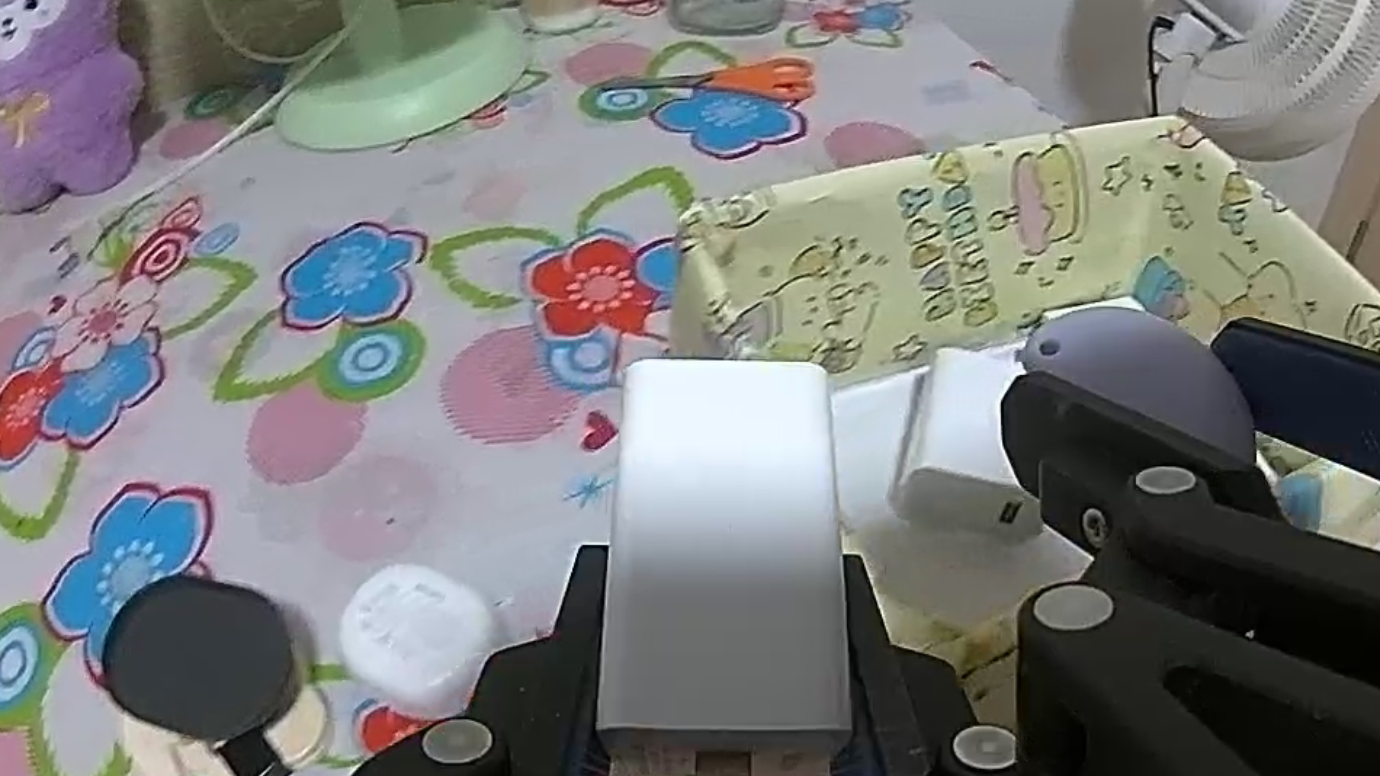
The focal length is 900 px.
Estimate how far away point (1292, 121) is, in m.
0.62
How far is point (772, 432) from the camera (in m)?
0.10
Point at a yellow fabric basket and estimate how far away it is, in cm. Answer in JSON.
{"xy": [991, 228], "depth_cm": 28.8}
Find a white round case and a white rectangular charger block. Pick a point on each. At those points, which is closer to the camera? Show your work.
White round case: pixel (416, 618), depth: about 24.9 cm
White rectangular charger block: pixel (716, 563), depth: about 9.2 cm
Comparison: 9.2 < 24.9
Closer to the camera: white rectangular charger block
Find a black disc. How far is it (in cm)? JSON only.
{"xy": [198, 651], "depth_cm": 23.2}
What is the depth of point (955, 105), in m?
0.48
